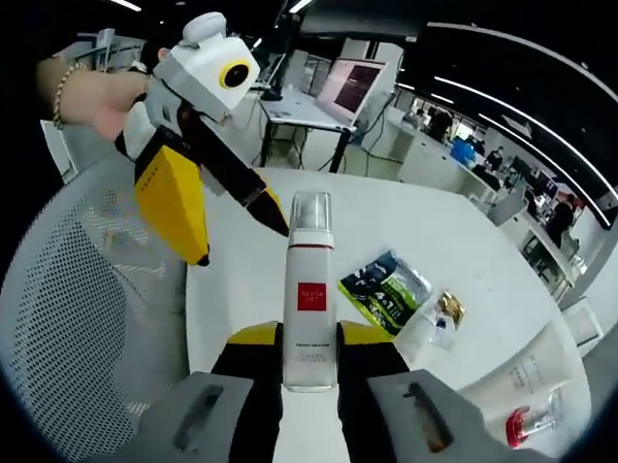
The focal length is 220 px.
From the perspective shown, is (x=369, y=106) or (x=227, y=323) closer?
(x=227, y=323)

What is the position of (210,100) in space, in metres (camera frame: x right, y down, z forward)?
(-0.079, -0.105, 0.139)

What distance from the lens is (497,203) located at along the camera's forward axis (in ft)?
5.060

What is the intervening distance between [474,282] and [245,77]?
56.6cm

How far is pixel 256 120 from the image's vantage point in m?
1.533

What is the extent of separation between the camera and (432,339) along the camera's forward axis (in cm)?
26.2

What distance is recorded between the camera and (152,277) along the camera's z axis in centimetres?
21.2

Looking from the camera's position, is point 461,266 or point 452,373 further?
point 461,266

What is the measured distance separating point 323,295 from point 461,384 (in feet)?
0.995

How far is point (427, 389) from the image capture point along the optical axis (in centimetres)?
4.7

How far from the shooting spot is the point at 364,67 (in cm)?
54.7

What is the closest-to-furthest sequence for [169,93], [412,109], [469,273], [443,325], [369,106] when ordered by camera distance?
[169,93] → [443,325] → [469,273] → [369,106] → [412,109]

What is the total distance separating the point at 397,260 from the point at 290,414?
1.044ft

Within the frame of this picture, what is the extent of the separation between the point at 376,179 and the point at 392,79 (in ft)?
14.059

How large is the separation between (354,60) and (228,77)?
71.9 cm

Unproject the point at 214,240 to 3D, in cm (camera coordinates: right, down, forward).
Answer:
(-14.7, 1.5, 31.6)

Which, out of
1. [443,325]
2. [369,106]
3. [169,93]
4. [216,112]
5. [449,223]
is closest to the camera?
[169,93]

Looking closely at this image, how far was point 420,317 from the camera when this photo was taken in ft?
0.880

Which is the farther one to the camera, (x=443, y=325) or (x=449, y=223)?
(x=449, y=223)

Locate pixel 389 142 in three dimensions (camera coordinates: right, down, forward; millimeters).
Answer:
(1375, -1517, 3339)

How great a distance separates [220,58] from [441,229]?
630 mm

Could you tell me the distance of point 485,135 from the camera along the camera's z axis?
137.16 inches

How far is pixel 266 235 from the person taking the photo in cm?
35.6
